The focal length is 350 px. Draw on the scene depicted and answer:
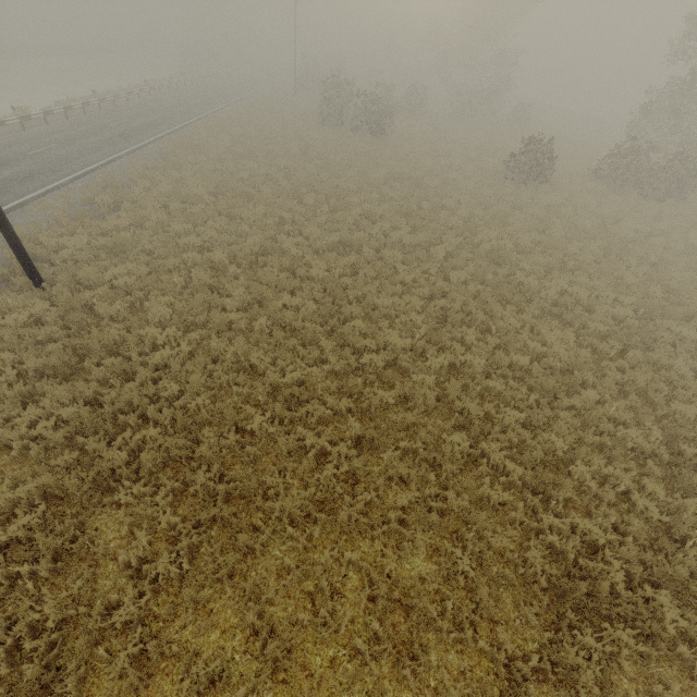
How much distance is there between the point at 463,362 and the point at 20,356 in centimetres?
1091

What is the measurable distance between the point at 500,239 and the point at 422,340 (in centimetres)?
901

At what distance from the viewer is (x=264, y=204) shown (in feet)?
53.6

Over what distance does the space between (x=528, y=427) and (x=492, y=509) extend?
2443mm

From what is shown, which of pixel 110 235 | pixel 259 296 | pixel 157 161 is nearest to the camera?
pixel 259 296

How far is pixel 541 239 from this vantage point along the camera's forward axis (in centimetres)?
1509

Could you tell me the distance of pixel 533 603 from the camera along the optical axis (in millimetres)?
5629

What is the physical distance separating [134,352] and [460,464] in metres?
7.90

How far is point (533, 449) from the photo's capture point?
759 cm

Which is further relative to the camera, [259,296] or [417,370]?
[259,296]

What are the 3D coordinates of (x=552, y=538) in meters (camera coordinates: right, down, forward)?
(3.60, 3.35, 6.14)

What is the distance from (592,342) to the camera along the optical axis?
34.4 feet

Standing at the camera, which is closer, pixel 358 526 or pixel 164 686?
pixel 164 686

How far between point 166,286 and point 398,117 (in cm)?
3471

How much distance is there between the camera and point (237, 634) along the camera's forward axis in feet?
16.6

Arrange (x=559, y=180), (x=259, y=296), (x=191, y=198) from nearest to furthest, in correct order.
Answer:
(x=259, y=296) < (x=191, y=198) < (x=559, y=180)

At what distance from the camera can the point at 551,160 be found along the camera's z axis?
20.3 metres

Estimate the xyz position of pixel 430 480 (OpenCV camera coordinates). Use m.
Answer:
(1.62, 2.60, 6.85)

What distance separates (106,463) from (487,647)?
22.1 ft

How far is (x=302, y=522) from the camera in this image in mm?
5938

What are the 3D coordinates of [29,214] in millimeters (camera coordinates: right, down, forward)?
(-12683, -5355, 13875)

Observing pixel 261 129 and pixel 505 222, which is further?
pixel 261 129

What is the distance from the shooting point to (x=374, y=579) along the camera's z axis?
549 cm
